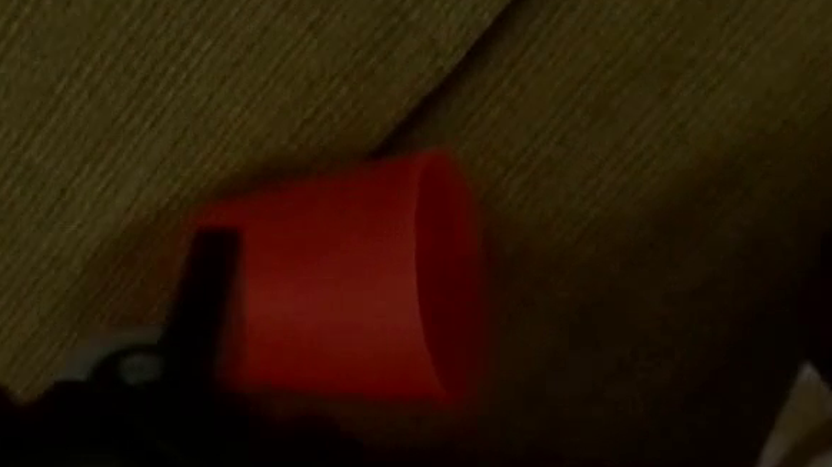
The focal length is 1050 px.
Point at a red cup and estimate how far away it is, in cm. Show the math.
Pixel: (358, 314)
Endpoints: (330, 175), (362, 395)
Apparent size = sqrt((362 - 330)^2 + (395 - 175)^2) = 222 px
Actual size: about 6.6 cm
Depth = focal length * actual size / apparent size = 1050 * 6.6 / 222 = 31.2 cm
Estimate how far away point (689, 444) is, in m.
0.379
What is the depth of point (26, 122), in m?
0.332
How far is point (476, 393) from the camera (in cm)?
37.5
